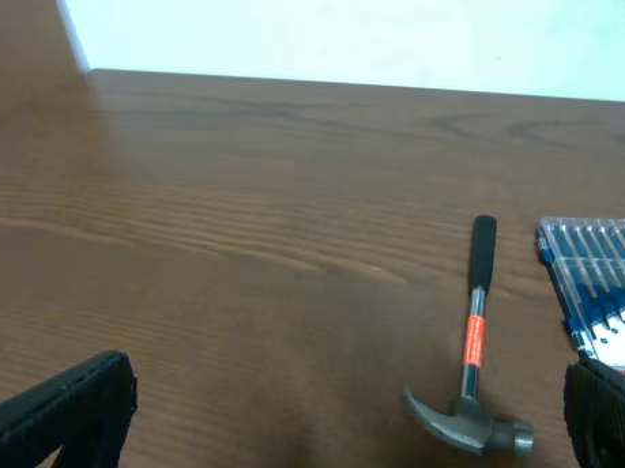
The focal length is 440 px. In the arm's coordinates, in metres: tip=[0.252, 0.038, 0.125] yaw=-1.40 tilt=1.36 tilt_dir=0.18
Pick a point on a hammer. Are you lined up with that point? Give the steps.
Hammer: at (467, 429)
Going straight down, the gripper lands: below the image
Error right in the image ≈ 0.055 m
Error up in the image ≈ 0.051 m
Image right, in the arm's axes = (cos(yaw), sin(yaw)) = (cos(-1.40), sin(-1.40)) = (0.170, -0.985)
Image up, in the arm's axes = (-sin(yaw), cos(yaw)) = (0.985, 0.170)
Move = error right * image right + error up * image up = 0.055 * (0.170, -0.985) + 0.051 * (0.985, 0.170) = (0.060, -0.046) m
Target = tip + move = (0.252, 0.038) + (0.060, -0.046) = (0.312, -0.008) m
Length of the move = sqrt(0.060^2 + (-0.046)^2) = 0.076 m
Lined up (within 0.02 m)? 0.076 >= 0.02, so no
